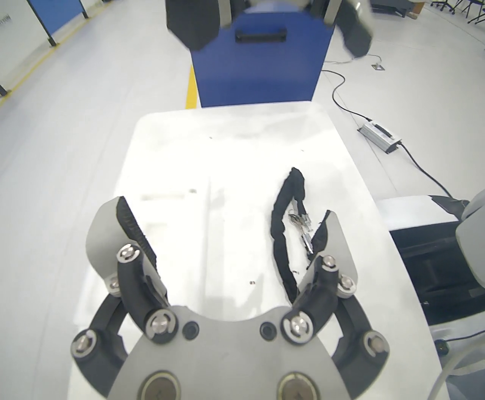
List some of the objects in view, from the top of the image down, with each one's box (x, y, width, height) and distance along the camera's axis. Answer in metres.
blue cabinet: [191, 12, 142, 95], 0.521 m
silver power adapter: [358, 120, 43, 34], 1.234 m

